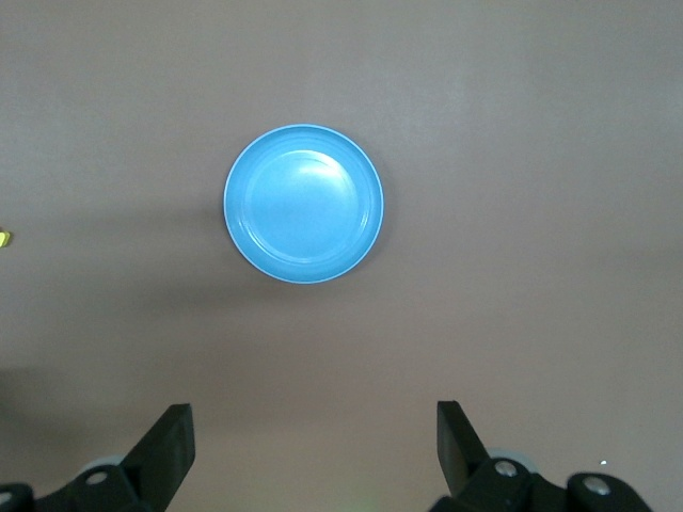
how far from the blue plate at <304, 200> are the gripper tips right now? About 389 mm
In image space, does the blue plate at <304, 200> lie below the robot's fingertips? No
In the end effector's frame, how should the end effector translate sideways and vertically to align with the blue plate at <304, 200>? 36 mm left, 90 mm up
